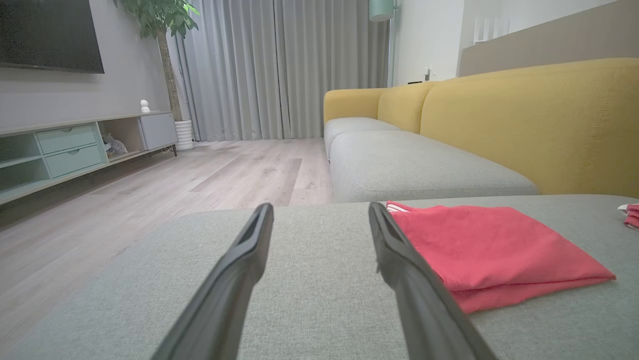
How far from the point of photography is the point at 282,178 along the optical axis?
1.83 m

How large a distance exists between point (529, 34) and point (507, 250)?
1.36 meters

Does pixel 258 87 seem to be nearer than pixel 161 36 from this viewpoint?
No

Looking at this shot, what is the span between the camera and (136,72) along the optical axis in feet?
8.18

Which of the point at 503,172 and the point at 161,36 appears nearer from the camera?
the point at 503,172

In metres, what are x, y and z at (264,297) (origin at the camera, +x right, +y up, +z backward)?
(-0.058, -0.112, -0.254)

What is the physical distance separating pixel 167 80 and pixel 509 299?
3437 millimetres

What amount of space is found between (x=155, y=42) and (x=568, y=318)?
3.85 m

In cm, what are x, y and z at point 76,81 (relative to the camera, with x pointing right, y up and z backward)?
(-192.0, 86.2, -182.7)

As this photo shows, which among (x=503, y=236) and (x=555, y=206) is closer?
(x=503, y=236)

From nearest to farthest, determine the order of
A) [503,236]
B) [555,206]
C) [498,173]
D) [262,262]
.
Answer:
[262,262] → [503,236] → [555,206] → [498,173]

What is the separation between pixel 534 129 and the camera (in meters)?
0.73

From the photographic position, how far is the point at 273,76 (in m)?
3.35

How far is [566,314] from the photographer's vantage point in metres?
0.21

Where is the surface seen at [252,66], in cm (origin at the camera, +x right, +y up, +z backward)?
(-91.7, 170.2, -331.1)

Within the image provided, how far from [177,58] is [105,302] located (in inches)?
154.88

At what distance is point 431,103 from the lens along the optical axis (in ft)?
4.76

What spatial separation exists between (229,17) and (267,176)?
2591mm

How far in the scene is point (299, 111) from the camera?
3.51 m

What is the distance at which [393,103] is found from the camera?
6.964ft

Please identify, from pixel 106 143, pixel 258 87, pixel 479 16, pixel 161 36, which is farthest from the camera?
pixel 258 87

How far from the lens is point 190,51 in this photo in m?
3.24

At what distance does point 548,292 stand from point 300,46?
365.6cm
